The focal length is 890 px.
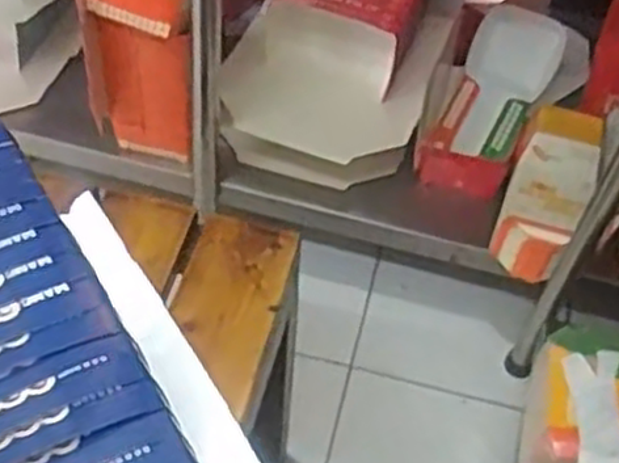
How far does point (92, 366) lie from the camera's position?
1.897ft

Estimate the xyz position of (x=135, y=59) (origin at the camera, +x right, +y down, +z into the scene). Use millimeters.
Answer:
(-231, -228, 1180)

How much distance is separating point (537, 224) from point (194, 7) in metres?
0.54

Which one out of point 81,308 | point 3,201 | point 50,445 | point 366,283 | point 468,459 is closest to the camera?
point 50,445

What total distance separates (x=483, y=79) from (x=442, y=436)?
0.53 m

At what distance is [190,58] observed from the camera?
117.0 centimetres

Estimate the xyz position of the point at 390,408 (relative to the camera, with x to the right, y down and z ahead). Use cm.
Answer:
(11.8, 25.9, 130.0)

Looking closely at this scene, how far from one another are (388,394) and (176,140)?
1.606 feet

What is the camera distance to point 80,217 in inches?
31.85

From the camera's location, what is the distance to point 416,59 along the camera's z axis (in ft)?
4.18

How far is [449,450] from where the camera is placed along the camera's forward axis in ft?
4.12

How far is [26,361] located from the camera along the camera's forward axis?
57.7 centimetres

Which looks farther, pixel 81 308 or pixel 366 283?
pixel 366 283

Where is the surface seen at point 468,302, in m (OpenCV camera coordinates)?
(0.267, 0.119, 1.498)

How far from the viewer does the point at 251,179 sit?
134.3 centimetres

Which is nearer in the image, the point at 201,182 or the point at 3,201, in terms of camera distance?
the point at 3,201

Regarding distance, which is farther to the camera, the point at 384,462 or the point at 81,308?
the point at 384,462

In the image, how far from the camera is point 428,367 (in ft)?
4.42

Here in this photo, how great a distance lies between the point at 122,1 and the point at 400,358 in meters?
0.66

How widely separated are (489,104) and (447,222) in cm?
19.2

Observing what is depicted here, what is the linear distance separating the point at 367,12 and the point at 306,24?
9.3cm

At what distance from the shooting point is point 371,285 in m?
1.43

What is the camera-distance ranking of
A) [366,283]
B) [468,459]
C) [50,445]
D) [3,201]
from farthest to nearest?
[366,283] → [468,459] → [3,201] → [50,445]
